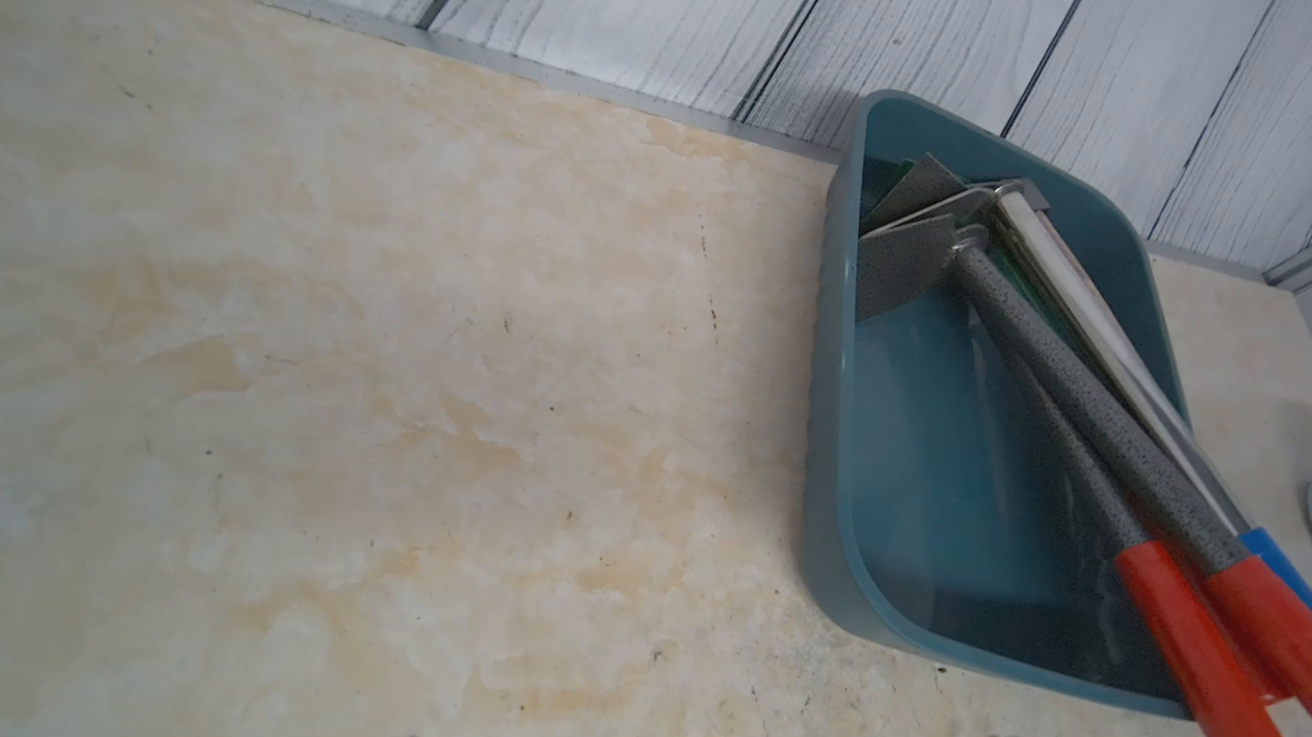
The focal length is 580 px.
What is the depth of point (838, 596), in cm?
26.3
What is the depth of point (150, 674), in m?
0.211
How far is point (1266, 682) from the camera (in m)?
0.262
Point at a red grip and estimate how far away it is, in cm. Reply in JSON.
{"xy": [1211, 670], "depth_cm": 25.9}
